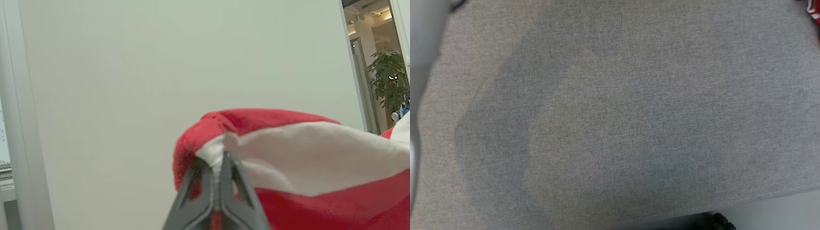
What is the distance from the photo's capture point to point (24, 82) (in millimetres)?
406

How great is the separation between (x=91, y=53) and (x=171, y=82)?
14.7 cm

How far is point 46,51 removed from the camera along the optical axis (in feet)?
1.440

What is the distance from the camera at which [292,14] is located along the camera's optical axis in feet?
2.865

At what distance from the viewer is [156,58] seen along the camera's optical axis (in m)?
0.560

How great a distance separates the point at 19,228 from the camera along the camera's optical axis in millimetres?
364

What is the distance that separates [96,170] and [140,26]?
264 millimetres

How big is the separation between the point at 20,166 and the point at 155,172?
19.4cm

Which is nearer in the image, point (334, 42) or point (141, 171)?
point (141, 171)

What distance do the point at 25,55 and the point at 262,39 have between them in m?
0.524

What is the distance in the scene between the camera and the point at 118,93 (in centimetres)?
49.6

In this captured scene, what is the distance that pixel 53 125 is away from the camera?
1.377ft

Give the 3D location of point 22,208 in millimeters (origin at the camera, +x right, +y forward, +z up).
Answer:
(-229, 372, -116)

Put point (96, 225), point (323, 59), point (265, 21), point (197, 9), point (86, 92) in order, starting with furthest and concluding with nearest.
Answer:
point (323, 59) > point (265, 21) > point (197, 9) > point (86, 92) > point (96, 225)

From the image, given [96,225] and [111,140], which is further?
[111,140]

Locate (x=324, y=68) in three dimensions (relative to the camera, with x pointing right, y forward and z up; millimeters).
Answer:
(349, 929, 135)

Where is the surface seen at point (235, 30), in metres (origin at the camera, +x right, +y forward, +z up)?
(0.068, 0.713, 0.189)

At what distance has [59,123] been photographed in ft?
1.397

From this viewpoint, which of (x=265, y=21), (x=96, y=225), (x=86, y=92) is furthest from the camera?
(x=265, y=21)

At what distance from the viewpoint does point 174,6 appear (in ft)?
2.010

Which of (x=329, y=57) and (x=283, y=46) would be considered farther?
(x=329, y=57)

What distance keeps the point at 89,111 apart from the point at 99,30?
5.38 inches

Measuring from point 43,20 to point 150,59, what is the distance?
0.173 m
